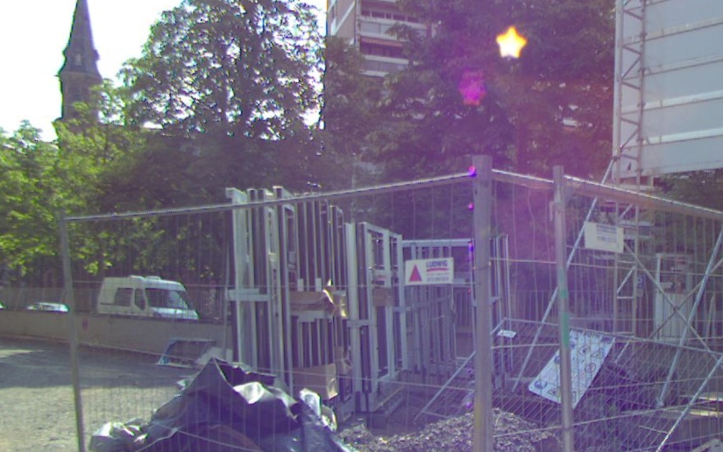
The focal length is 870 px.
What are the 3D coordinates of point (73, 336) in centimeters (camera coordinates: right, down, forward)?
(-906, 344, 2871)

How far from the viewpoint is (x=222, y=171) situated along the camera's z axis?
27.8 metres

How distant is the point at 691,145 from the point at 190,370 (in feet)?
28.1

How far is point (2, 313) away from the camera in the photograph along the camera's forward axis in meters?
33.9

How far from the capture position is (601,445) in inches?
354

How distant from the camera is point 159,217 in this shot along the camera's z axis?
4217 millimetres

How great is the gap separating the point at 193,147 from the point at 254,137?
2938 millimetres

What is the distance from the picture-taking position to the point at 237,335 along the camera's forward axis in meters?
7.97

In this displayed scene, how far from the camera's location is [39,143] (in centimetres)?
4515

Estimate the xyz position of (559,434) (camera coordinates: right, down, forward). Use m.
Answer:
(2.15, 2.17, 9.12)

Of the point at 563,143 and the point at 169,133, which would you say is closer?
the point at 563,143

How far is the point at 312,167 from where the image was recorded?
28.0 meters

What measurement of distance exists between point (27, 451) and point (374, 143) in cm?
1318

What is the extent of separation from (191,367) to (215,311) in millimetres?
1995

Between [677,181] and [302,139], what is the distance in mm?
16526

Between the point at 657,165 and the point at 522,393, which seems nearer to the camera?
the point at 522,393

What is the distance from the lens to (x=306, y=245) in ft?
27.8

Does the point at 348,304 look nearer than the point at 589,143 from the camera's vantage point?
Yes

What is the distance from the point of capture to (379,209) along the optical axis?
45.9 metres

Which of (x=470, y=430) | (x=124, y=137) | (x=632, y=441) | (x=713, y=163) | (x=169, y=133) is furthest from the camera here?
(x=124, y=137)

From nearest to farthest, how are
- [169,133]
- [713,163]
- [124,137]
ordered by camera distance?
[713,163] → [169,133] → [124,137]

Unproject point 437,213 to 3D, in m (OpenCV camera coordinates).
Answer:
(3.82, -0.61, 43.08)

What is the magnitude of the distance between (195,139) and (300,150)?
531cm
